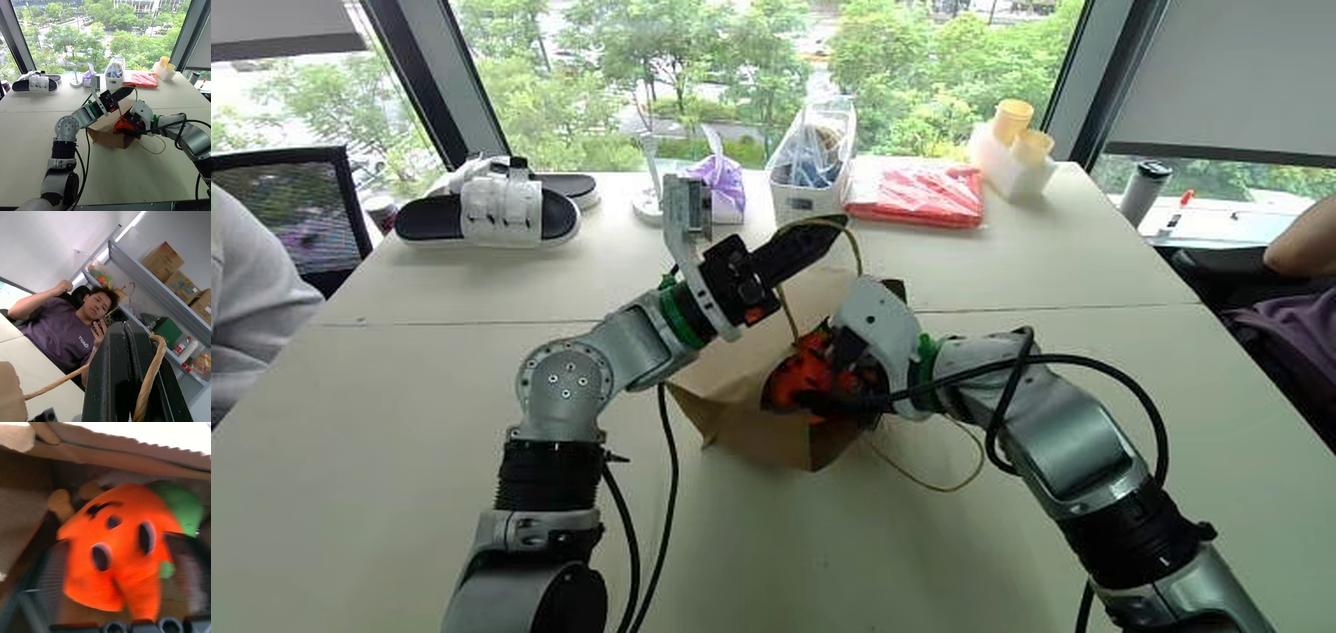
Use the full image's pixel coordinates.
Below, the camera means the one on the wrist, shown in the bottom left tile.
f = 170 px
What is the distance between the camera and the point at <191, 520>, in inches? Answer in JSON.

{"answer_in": 6}

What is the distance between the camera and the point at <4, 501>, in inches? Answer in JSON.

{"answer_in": 5}

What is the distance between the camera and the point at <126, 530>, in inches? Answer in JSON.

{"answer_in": 5}

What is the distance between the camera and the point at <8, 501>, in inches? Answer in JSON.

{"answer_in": 6}

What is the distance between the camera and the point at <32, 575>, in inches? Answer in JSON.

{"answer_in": 3}

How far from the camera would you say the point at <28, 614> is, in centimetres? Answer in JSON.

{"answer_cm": 6}

